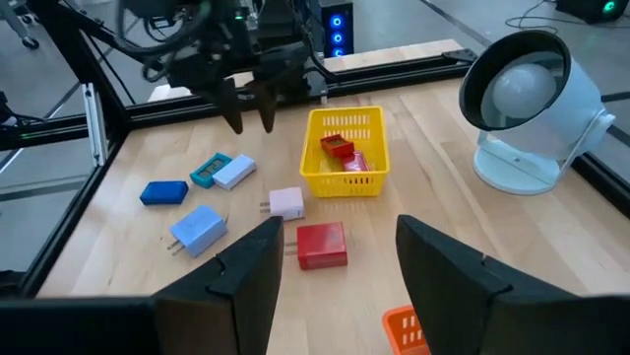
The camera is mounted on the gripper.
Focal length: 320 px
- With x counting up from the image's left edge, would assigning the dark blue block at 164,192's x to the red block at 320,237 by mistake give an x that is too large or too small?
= too small
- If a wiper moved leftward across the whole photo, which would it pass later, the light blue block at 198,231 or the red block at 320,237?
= the light blue block
